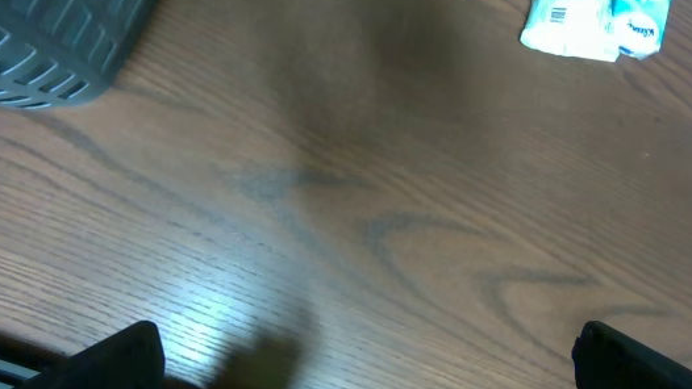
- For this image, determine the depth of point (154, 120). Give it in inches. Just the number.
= 12.5
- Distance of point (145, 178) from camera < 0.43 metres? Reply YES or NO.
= YES.
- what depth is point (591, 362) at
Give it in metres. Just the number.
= 0.086
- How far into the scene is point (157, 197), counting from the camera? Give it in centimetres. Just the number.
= 31.5
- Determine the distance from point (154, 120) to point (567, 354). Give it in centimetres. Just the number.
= 38.9
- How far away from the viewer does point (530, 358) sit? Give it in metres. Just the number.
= 0.357
